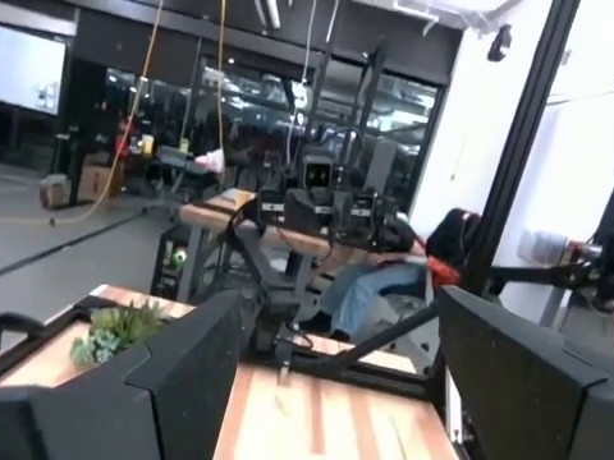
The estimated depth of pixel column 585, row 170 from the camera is 13.1 ft.
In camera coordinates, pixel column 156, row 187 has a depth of 16.0 ft.
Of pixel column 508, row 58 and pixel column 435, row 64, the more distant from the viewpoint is pixel column 435, row 64.
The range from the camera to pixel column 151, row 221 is 15.2 ft.
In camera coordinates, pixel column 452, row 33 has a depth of 15.9 ft.
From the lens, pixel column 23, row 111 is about 15.0 ft away.
